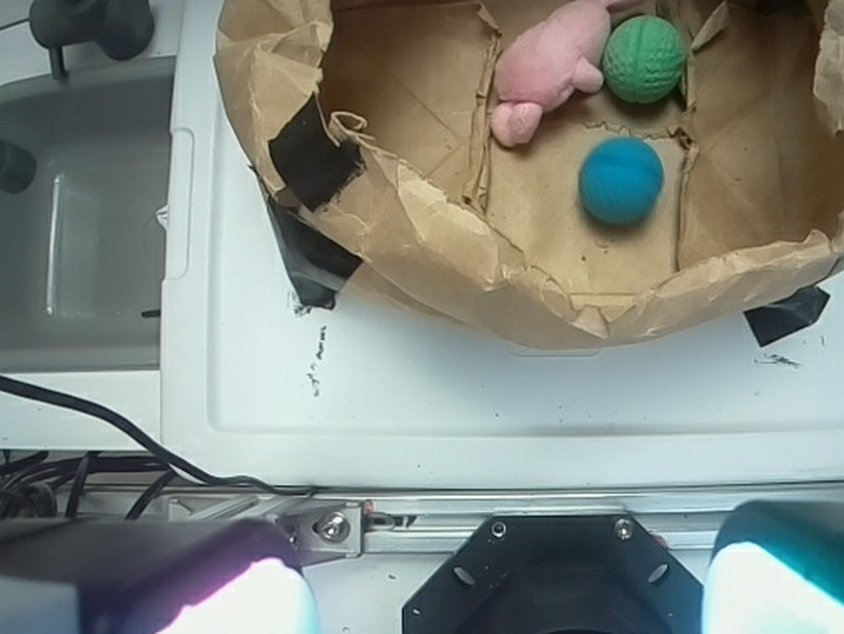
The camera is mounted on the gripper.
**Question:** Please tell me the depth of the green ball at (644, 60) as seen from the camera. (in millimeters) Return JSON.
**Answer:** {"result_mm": 254}

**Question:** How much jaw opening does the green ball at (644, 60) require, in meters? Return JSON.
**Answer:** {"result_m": 0.041}

